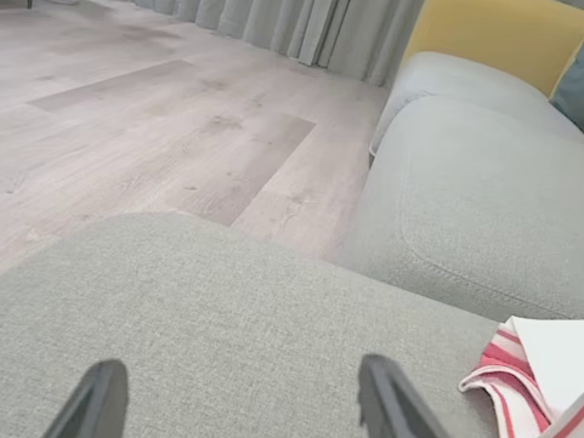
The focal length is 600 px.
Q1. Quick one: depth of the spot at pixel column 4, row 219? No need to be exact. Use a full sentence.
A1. As far as I can tell, the spot at pixel column 4, row 219 is 1106 mm from the camera.

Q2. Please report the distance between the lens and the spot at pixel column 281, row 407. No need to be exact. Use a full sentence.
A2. The spot at pixel column 281, row 407 has a depth from the camera of 294 mm.

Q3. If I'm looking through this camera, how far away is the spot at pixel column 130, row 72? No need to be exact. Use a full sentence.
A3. Along the camera's viewing axis, the spot at pixel column 130, row 72 is 2372 mm out.

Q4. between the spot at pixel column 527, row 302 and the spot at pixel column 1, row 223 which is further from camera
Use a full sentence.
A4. Checking the spot at pixel column 527, row 302 against the spot at pixel column 1, row 223, the farther from the camera turns out to be the spot at pixel column 1, row 223.

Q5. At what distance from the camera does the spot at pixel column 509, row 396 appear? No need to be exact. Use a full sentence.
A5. The camera is separated from the spot at pixel column 509, row 396 by 328 mm.

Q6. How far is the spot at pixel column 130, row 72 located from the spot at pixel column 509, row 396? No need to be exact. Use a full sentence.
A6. The spot at pixel column 509, row 396 lies at a distance from the spot at pixel column 130, row 72 of about 2274 mm.

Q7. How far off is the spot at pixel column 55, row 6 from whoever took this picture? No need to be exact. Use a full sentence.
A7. The spot at pixel column 55, row 6 sits 3098 mm from the camera.

